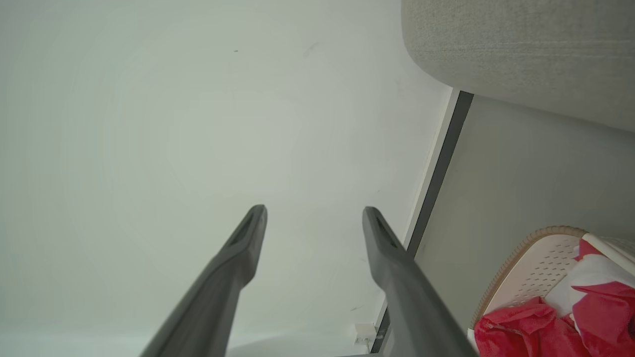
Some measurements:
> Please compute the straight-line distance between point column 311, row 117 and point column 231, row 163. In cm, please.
Roughly 24.3 cm
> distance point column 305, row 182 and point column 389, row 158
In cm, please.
Roughly 24.8 cm
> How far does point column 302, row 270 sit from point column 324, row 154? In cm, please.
Roughly 43.6 cm
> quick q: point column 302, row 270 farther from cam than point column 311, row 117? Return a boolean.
True
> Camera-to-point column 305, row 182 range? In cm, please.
Roughly 70.3 cm
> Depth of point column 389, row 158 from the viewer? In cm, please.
Roughly 69.9 cm
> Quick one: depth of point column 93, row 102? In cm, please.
Roughly 55.3 cm
